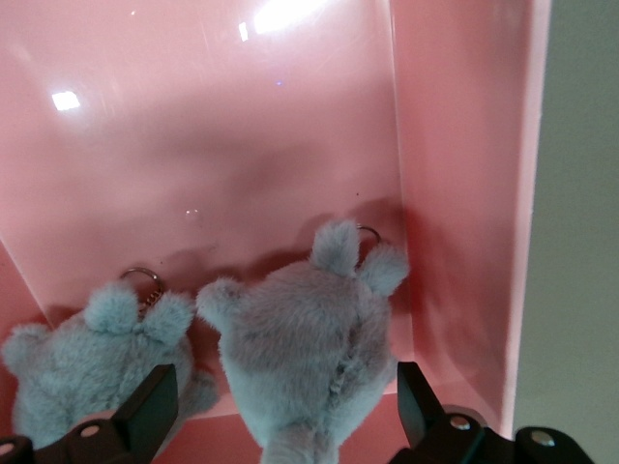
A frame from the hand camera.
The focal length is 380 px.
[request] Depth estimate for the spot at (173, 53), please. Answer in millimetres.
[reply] 167 millimetres.
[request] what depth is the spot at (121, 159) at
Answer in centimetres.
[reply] 18.7 centimetres.
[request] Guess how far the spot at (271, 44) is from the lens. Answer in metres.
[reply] 0.166 metres.
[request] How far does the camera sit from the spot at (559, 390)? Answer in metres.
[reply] 0.260 metres.
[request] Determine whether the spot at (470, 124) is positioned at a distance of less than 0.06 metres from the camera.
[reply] No.
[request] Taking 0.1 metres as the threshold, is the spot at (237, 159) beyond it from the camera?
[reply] Yes.
